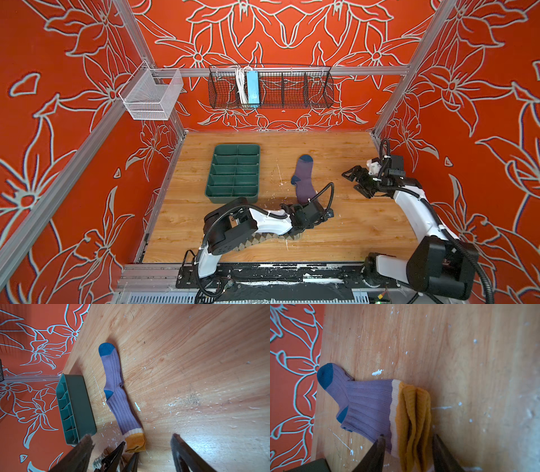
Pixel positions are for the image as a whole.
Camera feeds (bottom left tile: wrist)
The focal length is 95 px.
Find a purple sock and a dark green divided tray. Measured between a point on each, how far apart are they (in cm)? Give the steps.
Purple sock: pixel (116, 393), depth ≈ 30.8 cm
Dark green divided tray: pixel (81, 402), depth ≈ 43.9 cm
Difference across the image ≈ 19.1 cm
Depth difference = 43.9 - 30.8 = 13.1 cm
Total distance = sqrt(difference across the image^2 + depth difference^2) = sqrt(19.1^2 + 13.1^2) = 23.2 cm
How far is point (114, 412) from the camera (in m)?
0.326
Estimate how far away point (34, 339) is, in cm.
46.5
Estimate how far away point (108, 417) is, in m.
0.376
